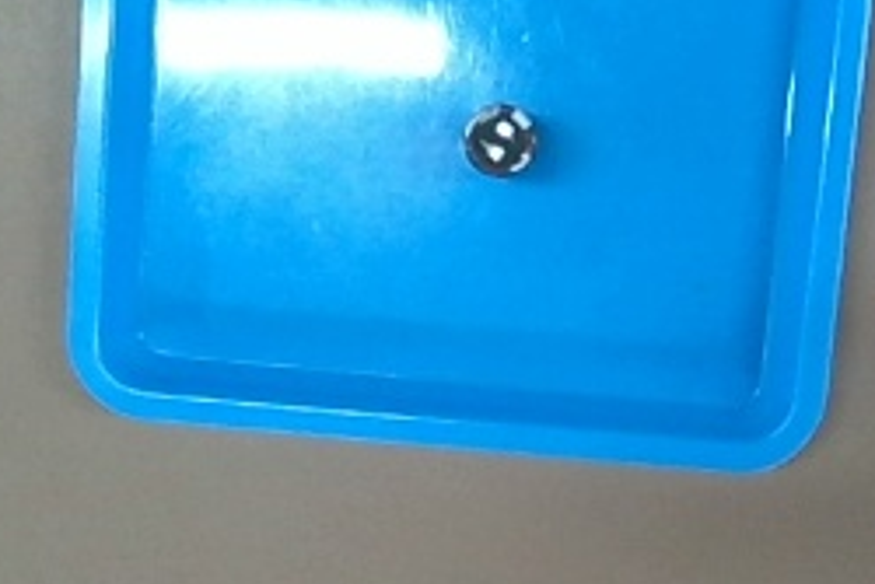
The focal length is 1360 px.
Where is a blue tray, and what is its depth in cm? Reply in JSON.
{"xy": [474, 120], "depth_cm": 56.5}
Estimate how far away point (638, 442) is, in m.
0.605
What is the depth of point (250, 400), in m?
0.598
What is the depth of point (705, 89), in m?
0.609
